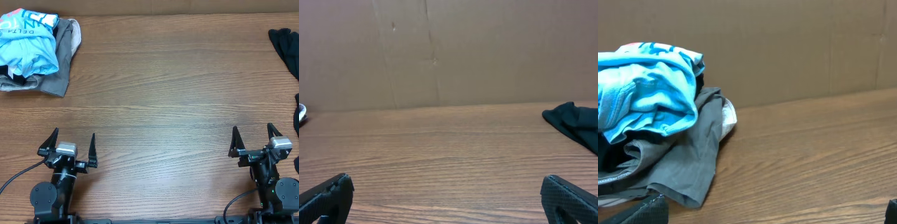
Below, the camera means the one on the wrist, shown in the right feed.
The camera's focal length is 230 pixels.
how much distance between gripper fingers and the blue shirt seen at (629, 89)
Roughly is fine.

about 26 cm

